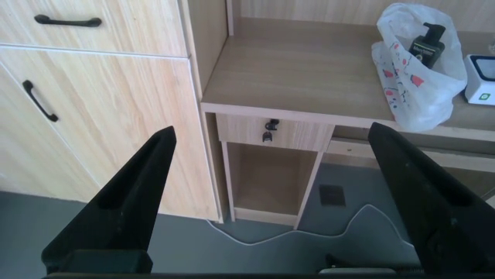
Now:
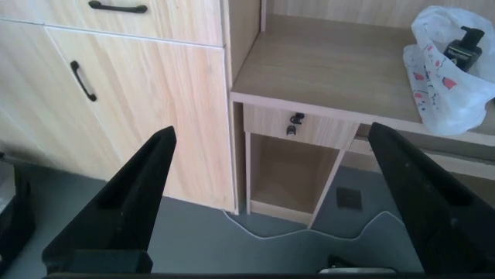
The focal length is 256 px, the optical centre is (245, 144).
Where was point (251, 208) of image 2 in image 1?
[236, 215]
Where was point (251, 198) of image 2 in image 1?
[235, 206]
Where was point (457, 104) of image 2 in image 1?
[426, 101]
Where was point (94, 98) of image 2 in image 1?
[55, 119]
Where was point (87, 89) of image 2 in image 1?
[46, 109]
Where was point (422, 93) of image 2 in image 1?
[393, 90]
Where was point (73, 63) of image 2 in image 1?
[25, 83]
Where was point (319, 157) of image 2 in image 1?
[297, 160]
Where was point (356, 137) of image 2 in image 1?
[332, 138]
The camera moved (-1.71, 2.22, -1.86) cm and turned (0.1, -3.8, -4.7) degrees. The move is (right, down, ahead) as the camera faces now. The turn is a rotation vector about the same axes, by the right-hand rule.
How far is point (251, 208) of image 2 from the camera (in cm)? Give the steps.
In image 1: (236, 215)
Lens distortion: small
Corrected for the turn = (236, 215) rotated by (-0.1, 3.8, 4.7) degrees = (247, 215)
Parallax in y = 215 − 208 = 7 px, too small to triangulate
Estimated depth ≈ 100.9 cm
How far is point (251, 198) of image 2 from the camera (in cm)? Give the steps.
In image 1: (235, 206)
Lens distortion: small
Corrected for the turn = (235, 206) rotated by (-0.1, 3.8, 4.7) degrees = (247, 206)
Parallax in y = 206 − 198 = 8 px, too small to triangulate
Estimated depth ≈ 95.7 cm
